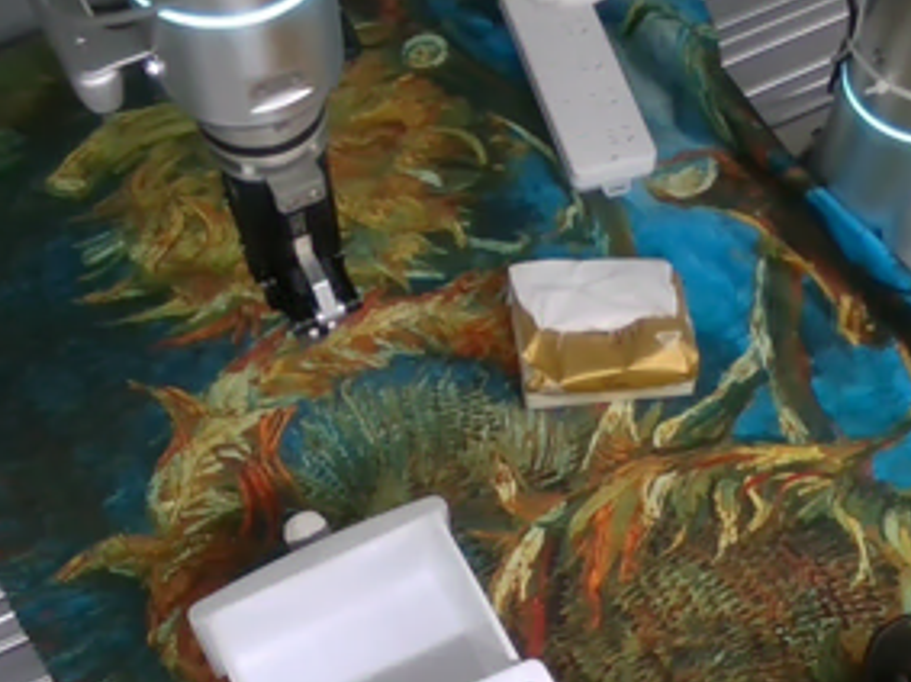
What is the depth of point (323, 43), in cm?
72.9
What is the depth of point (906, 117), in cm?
106.3
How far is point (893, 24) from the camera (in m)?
1.01
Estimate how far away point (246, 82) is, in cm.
71.5
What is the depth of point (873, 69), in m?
1.05
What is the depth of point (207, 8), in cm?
67.1
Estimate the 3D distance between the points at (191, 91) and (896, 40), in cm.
51.9
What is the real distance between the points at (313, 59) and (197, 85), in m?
0.06
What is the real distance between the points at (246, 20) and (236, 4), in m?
0.01
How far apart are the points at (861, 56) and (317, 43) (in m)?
0.49
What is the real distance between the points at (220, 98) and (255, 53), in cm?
3.6
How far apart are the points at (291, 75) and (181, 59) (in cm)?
5.2
